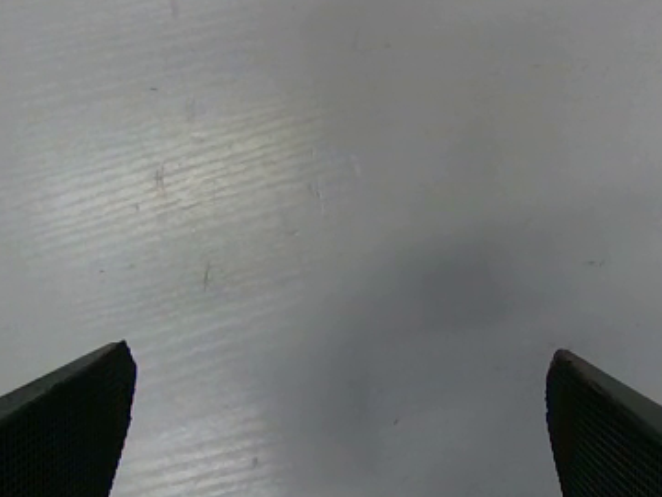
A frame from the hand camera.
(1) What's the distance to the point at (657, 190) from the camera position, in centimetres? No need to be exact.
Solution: ~26 cm
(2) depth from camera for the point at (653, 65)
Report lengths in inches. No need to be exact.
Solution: ~10 in
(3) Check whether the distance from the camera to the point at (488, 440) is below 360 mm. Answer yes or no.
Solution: yes
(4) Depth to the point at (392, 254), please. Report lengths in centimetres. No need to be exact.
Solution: ~26 cm
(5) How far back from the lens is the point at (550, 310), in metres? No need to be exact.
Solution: ~0.27 m
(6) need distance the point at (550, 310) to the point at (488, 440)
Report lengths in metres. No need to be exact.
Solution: ~0.05 m
